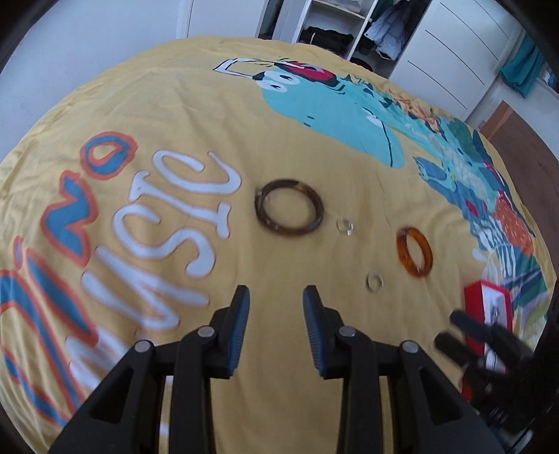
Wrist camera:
The picture puts the spot at pixel <299, 329> at a depth of 6.9 in.
As for the spot at pixel <202, 337> and the spot at pixel <311, 212>, the farther away is the spot at pixel <311, 212>.
Comparing the spot at pixel <240, 206> with the spot at pixel <173, 357>, the object at greater depth is the spot at pixel <240, 206>.
The spot at pixel <438, 300> lies at a distance from the spot at pixel <311, 212> of about 8.7 in.
A straight line from the spot at pixel <299, 329> to the spot at pixel <242, 168> would be 7.3 in long.
